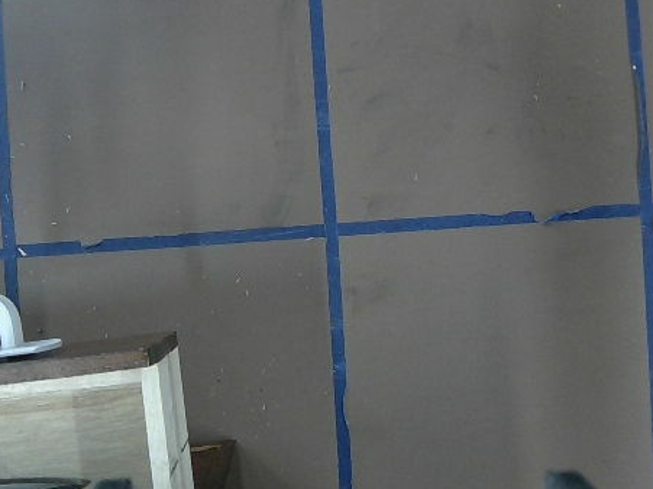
1. Say whether pixel (135, 41) is located less than 1m from the camera that shot this.
Yes.
2. Please report the distance between the lens and pixel (246, 470).
Approx. 0.503m.
3. Tell me if pixel (90, 224) is farther away than pixel (116, 417).
Yes.
4. what depth is pixel (534, 313) at
Approx. 0.517m.
5. So how far away from us is pixel (16, 428) in this picture?
Approx. 0.325m.
6. What is the true 3D distance from pixel (16, 428) to pixel (116, 417)?
Approx. 0.050m.
7. Let me know the depth of pixel (569, 319).
Approx. 0.518m.
